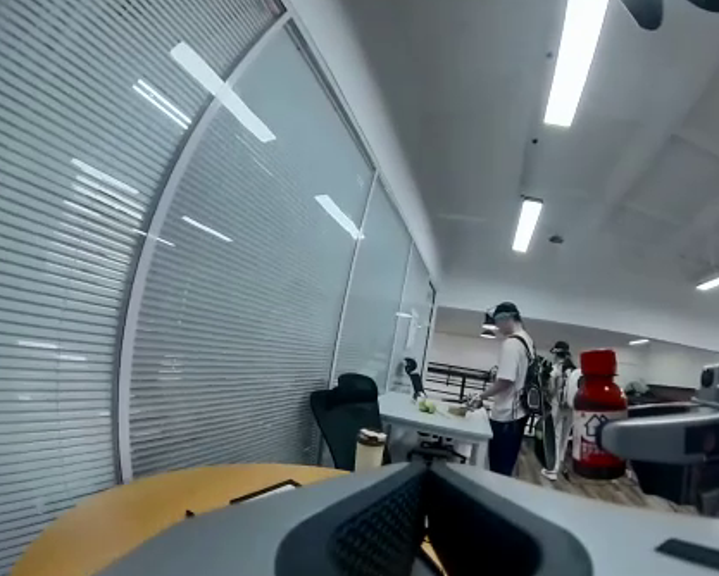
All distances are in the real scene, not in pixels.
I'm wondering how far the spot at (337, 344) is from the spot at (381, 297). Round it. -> 0.7 metres
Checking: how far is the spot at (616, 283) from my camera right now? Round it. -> 3.2 metres
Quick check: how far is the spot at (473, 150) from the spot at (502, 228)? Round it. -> 1.5 metres
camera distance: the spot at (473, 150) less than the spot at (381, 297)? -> nope
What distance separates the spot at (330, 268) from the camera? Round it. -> 1.4 metres
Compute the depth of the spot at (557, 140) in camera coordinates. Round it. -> 2.2 metres
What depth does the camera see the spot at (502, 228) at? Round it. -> 3.7 metres
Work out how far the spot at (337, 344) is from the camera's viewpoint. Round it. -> 1.5 metres
